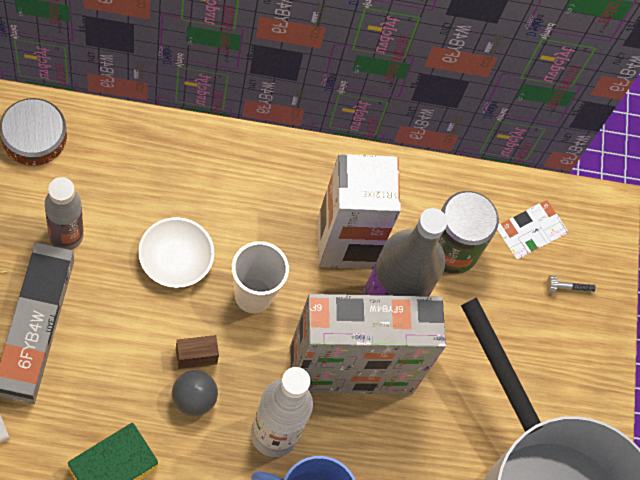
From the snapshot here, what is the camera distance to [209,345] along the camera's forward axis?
1691mm

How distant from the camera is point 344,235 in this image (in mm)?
1691

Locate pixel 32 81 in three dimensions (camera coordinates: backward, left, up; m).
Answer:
(-2.277, 0.476, 0.262)

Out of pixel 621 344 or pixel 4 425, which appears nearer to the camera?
pixel 4 425

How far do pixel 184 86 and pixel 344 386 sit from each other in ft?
2.39

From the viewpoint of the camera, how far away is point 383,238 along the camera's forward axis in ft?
5.58

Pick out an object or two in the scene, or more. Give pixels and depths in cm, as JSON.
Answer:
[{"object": "bottle", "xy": [282, 413], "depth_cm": 154.1}, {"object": "card", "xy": [532, 229], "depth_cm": 185.1}]

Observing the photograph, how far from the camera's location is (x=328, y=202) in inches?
67.48

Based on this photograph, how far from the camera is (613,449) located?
1678 mm

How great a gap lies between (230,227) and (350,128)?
55.4 centimetres

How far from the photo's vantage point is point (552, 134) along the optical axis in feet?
7.33

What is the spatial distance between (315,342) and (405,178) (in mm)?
391

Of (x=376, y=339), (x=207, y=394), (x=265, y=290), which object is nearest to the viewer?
(x=376, y=339)

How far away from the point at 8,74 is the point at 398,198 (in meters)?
0.91

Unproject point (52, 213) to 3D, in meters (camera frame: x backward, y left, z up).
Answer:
(-1.658, 0.322, 0.032)

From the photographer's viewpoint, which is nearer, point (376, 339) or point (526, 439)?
point (376, 339)

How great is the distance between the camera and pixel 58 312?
1704 mm

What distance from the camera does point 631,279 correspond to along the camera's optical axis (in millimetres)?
1843
